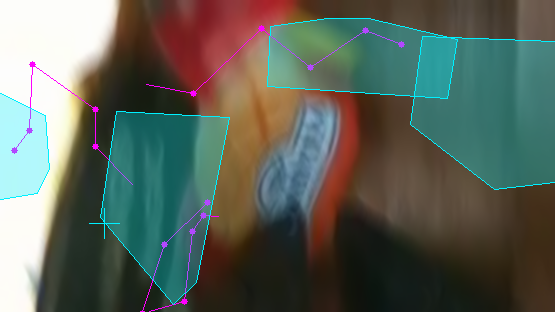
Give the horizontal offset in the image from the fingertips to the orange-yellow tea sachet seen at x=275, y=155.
left: 0.3 inches

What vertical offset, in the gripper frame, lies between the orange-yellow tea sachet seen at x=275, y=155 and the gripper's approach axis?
up: 0.6 inches

